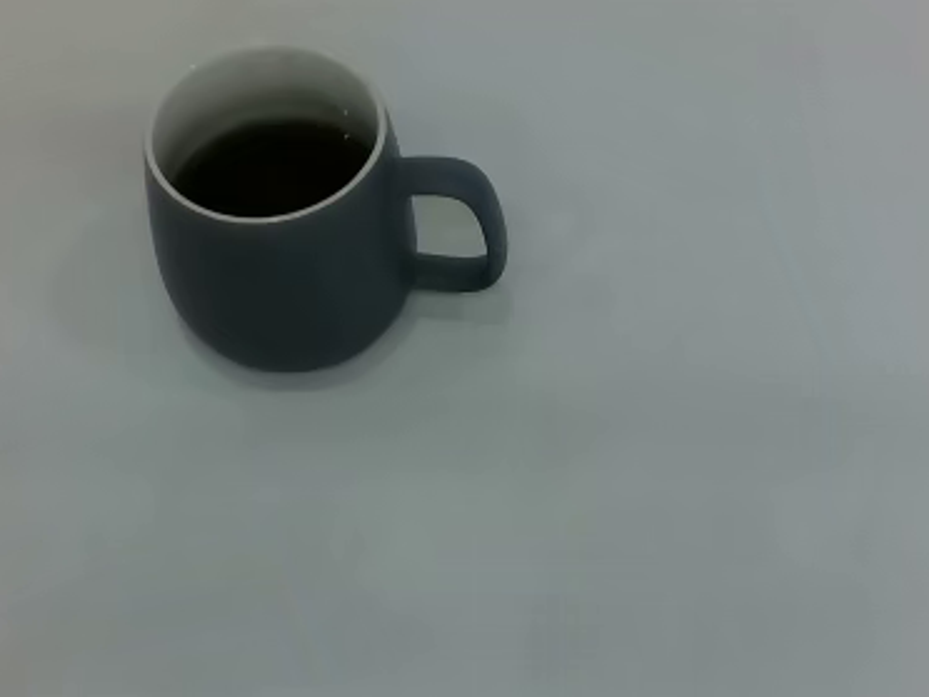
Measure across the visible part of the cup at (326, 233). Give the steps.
True span ≈ 11.6 cm
Endpoints: (233, 53), (381, 337)
Span in pixels = √((381 - 233)² + (337 - 53)²) = 320 px
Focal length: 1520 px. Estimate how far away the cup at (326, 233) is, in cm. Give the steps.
Distance from the camera = focal length × true span / span in pixels = 1520 × 11.6 / 320 = 55.1 cm
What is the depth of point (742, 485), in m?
0.564
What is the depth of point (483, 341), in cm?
59.7
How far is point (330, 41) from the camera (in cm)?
68.0
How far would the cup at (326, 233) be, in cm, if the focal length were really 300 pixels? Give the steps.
Distance from the camera = focal length × true span / span in pixels = 300 × 11.6 / 320 = 10.9 cm
